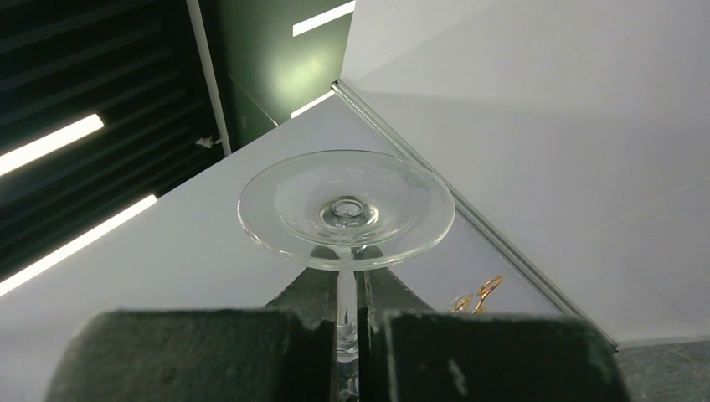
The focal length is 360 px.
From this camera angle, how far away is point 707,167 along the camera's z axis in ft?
1.646

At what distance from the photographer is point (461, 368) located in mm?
31

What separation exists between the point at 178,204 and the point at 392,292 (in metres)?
0.849

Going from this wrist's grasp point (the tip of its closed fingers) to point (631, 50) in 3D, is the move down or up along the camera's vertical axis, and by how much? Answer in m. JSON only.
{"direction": "up", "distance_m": 0.223}

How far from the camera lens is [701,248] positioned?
1.856ft

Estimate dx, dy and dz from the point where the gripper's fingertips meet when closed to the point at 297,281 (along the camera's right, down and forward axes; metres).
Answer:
(-0.013, 0.005, -0.053)

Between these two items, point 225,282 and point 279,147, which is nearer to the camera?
point 225,282

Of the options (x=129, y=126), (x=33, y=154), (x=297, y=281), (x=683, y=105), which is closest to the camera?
(x=297, y=281)

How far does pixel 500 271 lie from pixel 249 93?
71.06 inches

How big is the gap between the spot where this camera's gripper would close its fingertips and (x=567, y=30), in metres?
0.569

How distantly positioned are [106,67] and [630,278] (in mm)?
2337

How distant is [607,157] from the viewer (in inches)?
23.43

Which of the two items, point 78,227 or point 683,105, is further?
point 78,227

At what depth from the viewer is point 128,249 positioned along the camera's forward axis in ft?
2.526

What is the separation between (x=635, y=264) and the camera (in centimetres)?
66.5

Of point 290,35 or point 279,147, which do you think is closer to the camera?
point 279,147

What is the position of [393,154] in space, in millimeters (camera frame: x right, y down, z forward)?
(107, -129, 978)

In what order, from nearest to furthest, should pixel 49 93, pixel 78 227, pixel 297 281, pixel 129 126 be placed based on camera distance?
pixel 297 281 → pixel 49 93 → pixel 129 126 → pixel 78 227

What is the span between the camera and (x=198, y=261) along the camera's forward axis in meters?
0.781

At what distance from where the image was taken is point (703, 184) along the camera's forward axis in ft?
1.690

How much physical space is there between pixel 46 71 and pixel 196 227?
1.539 m

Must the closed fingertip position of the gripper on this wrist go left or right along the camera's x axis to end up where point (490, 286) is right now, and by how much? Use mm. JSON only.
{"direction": "right", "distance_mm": 200}

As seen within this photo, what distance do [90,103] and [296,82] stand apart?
3.659 ft

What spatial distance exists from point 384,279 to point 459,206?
2.802 ft

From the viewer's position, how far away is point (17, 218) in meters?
2.111

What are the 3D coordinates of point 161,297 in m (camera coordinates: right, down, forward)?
(-0.394, 0.196, 0.738)

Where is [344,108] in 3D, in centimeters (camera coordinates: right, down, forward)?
(-2.5, -26.5, 102.5)
